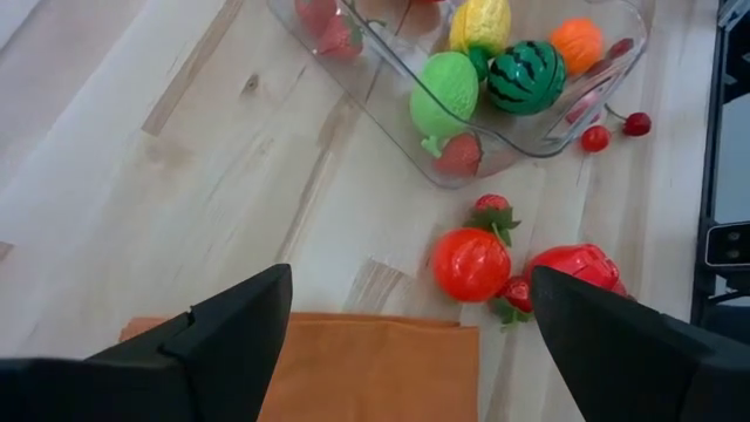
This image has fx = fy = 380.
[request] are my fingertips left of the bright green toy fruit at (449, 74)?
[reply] Yes.
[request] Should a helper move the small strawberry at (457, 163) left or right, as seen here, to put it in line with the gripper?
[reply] Left.
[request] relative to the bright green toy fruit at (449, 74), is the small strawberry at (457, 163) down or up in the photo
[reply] Down.
